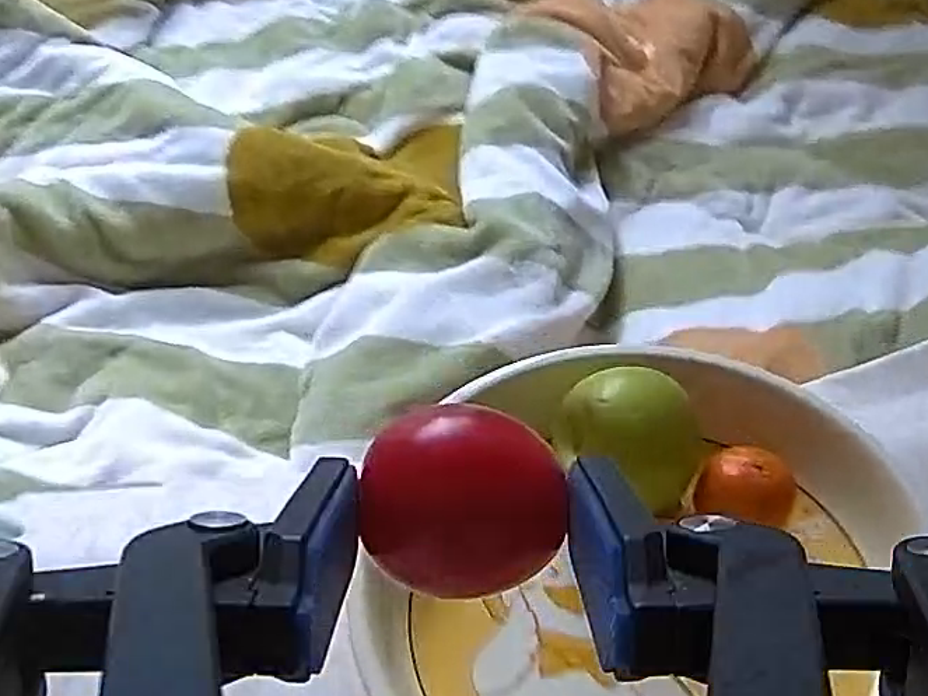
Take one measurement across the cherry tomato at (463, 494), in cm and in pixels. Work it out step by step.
Real span ≈ 2.6 cm
Edges: (463, 405), (463, 597)
Span in pixels = 597 − 405 = 192 px
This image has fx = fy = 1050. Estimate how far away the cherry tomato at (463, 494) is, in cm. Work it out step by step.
Depth = focal length × real span ÷ span in pixels = 1050 × 2.6 ÷ 192 = 14.2 cm
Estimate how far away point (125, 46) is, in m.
0.899
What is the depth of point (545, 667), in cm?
30.3
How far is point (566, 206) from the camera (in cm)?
68.8
